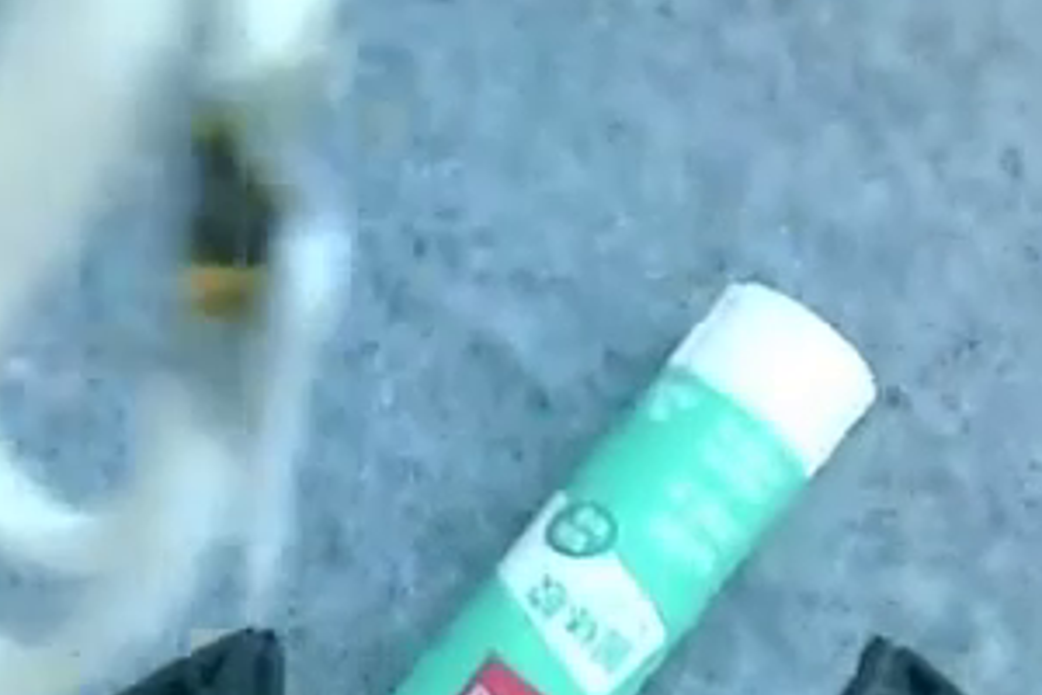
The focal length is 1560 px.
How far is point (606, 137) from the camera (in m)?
0.191
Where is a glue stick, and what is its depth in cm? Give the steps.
Pixel: (585, 627)
Edge pixels: (487, 576), (634, 693)
Apparent span = √((634 − 487)² + (693 − 576)²) = 188 px
Physical span ≈ 1.9 cm
Distance from the camera = focal length × physical span ÷ apparent span = 1560 × 1.9 ÷ 188 = 15.8 cm
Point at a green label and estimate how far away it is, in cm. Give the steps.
Pixel: (644, 540)
Edge pixels: (527, 532), (667, 647)
Apparent span = √((667 − 527)² + (647 − 532)²) = 181 px
Physical span ≈ 1.9 cm
Distance from the camera = focal length × physical span ÷ apparent span = 1560 × 1.9 ÷ 181 = 16.4 cm
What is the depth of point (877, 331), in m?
0.179
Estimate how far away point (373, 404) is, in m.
0.185
